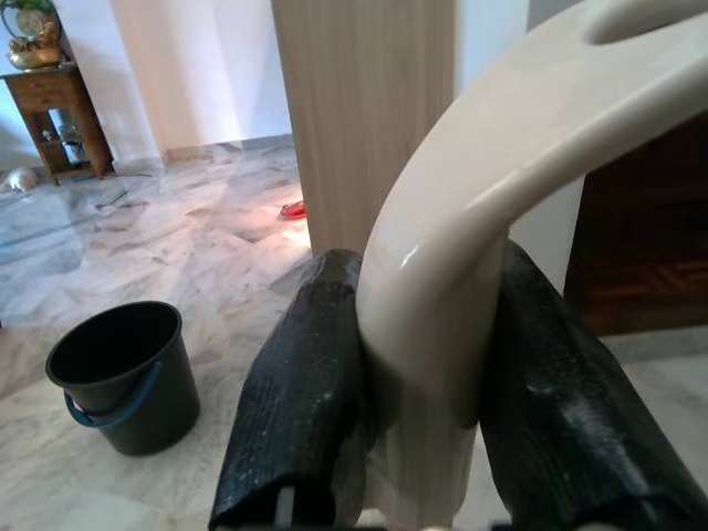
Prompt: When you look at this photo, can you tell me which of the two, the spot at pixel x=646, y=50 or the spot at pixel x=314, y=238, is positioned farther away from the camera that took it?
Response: the spot at pixel x=314, y=238

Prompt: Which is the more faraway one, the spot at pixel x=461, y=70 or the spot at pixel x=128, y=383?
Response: the spot at pixel x=461, y=70

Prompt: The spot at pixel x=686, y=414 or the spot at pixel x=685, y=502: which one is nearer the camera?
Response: the spot at pixel x=685, y=502

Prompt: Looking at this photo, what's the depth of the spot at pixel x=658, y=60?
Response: 69mm

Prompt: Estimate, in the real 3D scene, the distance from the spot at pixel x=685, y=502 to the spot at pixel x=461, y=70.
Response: 1168mm

